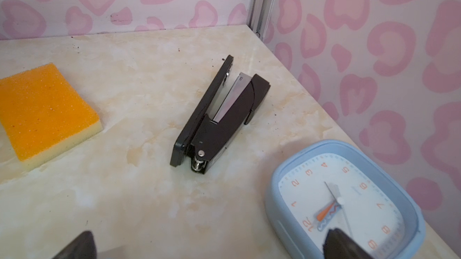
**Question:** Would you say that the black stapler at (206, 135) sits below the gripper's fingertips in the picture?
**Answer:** no

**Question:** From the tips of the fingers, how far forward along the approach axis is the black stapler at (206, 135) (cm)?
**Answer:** around 12.6 cm

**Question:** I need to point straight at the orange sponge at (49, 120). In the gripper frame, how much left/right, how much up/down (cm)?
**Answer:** left by 15.2 cm, down by 2.4 cm

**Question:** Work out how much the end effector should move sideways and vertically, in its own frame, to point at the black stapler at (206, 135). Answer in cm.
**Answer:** left by 0.1 cm, down by 3.2 cm

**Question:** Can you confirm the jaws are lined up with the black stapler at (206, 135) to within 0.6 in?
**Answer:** no

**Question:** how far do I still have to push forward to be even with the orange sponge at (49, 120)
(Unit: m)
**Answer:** around 0.138 m

